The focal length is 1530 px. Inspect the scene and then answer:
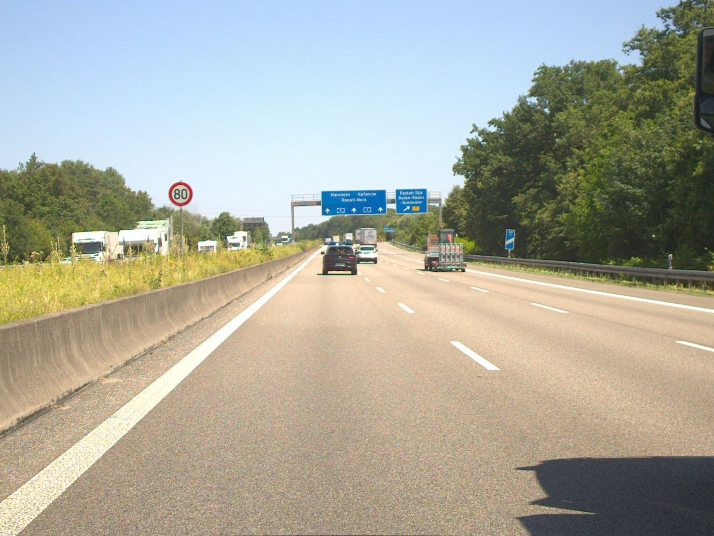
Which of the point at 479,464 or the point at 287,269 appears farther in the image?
the point at 287,269

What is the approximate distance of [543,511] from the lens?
9336mm

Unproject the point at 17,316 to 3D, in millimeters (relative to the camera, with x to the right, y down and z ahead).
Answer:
(-3600, 510, 16176)

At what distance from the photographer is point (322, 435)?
12930 mm

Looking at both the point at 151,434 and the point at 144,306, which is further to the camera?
the point at 144,306

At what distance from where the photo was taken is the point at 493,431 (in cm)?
1329

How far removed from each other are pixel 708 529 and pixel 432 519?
1576mm

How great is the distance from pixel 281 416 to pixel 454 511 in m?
5.44

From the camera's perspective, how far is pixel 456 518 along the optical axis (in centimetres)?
882

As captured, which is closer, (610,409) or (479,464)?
(479,464)

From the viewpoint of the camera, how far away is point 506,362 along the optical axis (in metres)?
21.5

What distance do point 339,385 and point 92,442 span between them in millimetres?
5885

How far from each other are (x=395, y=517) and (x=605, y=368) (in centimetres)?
1186

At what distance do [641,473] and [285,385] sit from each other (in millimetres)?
7578

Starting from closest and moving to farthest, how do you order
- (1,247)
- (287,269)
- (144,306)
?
(144,306)
(1,247)
(287,269)

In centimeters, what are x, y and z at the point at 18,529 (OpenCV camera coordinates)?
(-189, 144, 849)

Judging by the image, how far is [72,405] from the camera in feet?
49.0

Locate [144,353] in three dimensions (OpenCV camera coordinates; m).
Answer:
(-2.92, 1.17, 21.01)

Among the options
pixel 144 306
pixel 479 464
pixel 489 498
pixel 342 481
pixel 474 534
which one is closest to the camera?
pixel 474 534

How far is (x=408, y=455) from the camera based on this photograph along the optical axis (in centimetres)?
1171

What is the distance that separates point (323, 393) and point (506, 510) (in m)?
7.75

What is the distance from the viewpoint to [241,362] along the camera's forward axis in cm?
2126

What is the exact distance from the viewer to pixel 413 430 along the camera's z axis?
13.3 metres
